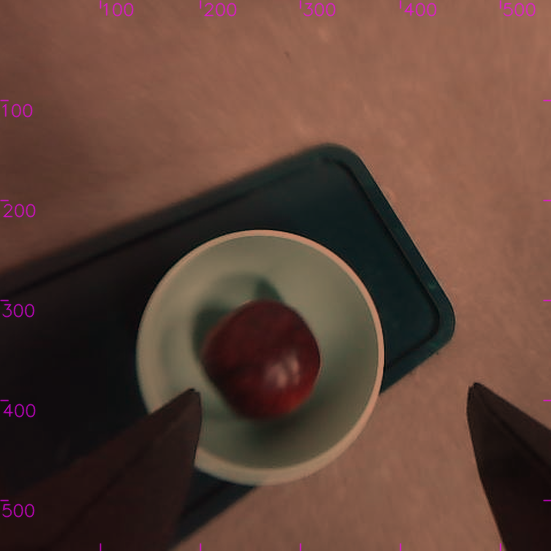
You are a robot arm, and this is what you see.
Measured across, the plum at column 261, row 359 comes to 5.4 cm.
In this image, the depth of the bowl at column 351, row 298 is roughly 29.3 cm.
